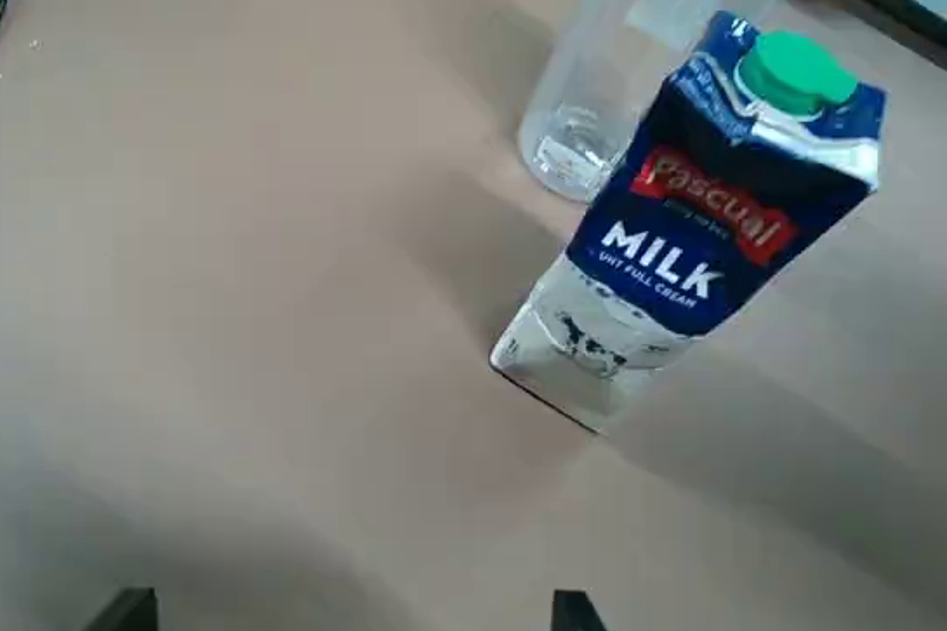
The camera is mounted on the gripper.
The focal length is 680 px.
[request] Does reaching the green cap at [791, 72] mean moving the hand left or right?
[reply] Right!
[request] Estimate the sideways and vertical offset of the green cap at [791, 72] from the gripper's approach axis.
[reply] It's 5.5 in right and 5.7 in up in the gripper's frame.
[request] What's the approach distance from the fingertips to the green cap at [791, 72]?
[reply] 3.4 in more.
